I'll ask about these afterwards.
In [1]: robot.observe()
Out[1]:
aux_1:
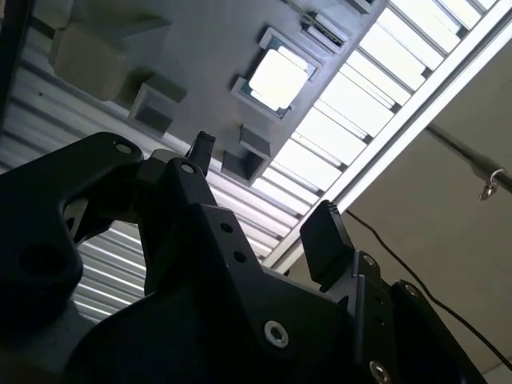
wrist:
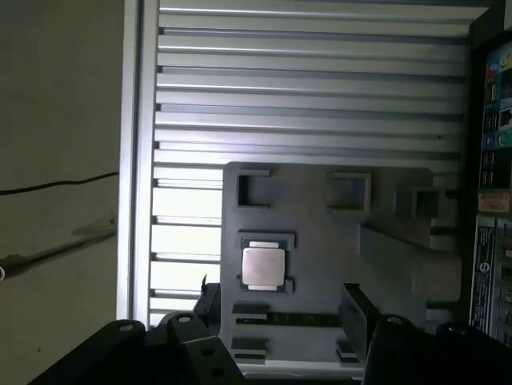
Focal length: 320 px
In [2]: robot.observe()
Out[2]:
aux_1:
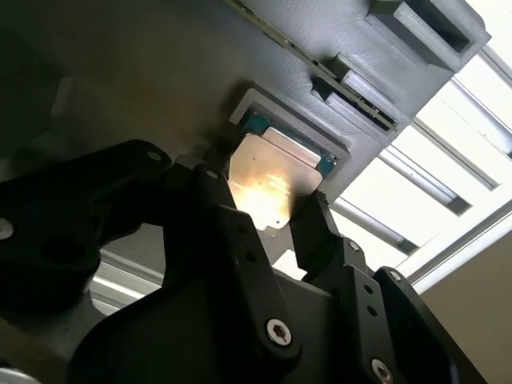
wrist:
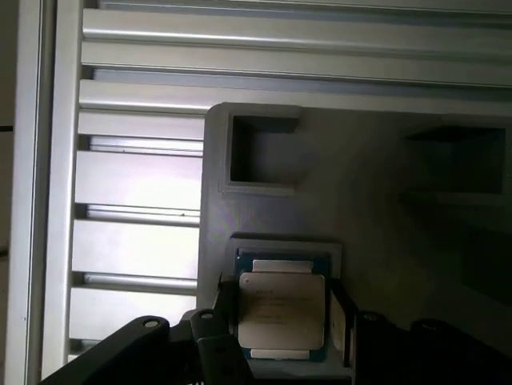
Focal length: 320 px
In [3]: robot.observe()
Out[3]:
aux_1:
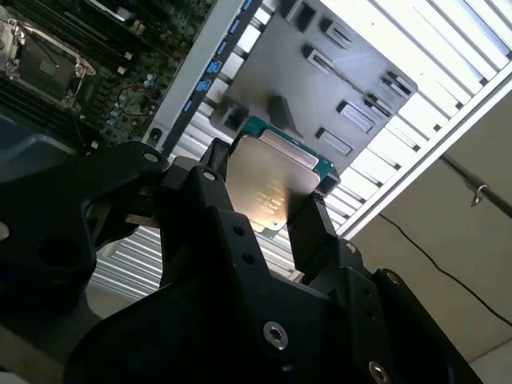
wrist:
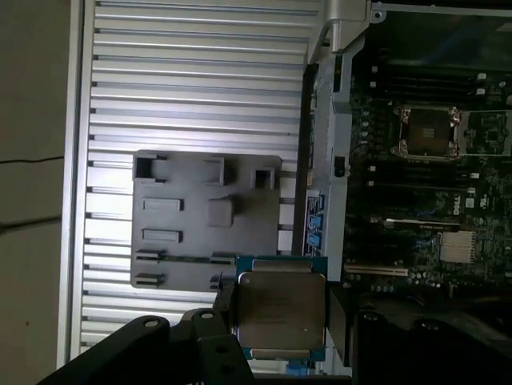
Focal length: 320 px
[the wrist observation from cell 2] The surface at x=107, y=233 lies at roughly 0.182 metres from the camera.
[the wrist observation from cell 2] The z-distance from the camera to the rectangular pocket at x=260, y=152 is 0.171 metres.
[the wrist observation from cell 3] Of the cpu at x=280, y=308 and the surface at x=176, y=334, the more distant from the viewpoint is the cpu at x=280, y=308.
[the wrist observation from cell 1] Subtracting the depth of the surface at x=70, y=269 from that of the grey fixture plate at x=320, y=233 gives -0.878 metres.
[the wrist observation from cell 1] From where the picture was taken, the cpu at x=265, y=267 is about 0.316 metres away.
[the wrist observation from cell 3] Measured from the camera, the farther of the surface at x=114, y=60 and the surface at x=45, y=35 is the surface at x=45, y=35.
